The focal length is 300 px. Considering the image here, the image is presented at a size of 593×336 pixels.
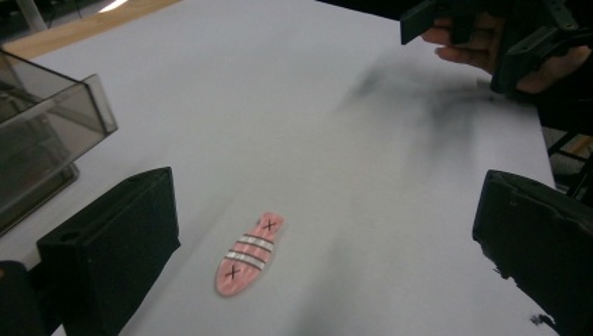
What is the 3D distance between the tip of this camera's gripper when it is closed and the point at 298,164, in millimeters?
129

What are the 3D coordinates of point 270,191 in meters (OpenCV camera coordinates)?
(-0.019, 0.016, 0.220)

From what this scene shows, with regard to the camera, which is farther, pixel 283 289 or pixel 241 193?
pixel 241 193

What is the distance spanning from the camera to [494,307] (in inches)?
6.91

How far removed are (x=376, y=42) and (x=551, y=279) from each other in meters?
0.41

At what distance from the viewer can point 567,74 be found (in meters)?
0.29

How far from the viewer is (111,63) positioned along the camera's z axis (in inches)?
12.64

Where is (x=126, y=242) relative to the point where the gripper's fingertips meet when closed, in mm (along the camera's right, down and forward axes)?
(-47, 9, -47)

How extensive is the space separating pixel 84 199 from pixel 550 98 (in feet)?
1.47

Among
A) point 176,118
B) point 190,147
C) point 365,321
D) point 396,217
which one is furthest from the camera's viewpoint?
point 176,118

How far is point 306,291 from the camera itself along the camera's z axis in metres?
0.17

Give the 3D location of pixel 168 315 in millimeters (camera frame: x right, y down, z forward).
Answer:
(-67, 76, 157)

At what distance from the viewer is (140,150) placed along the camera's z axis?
0.24 meters

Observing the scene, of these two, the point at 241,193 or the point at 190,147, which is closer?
the point at 241,193

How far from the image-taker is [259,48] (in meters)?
0.38

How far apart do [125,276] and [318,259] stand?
5.32 inches

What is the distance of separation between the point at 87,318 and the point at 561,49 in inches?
11.28

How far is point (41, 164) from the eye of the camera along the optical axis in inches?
4.76

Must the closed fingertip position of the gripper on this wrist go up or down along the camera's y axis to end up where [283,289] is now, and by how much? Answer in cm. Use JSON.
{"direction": "down", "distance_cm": 6.1}

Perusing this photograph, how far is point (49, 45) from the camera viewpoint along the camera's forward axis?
1.224 feet

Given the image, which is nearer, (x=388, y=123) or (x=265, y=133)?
(x=265, y=133)

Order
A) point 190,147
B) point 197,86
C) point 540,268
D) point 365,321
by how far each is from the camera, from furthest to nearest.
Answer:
point 197,86 → point 190,147 → point 365,321 → point 540,268

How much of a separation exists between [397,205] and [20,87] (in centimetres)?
23.4

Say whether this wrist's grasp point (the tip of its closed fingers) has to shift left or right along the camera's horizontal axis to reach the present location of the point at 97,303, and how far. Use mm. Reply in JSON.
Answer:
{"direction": "left", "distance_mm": 48}

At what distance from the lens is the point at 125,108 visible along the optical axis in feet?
0.89

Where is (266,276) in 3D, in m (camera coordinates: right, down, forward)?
(-0.018, 0.063, 0.176)

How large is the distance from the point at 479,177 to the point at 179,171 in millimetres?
240
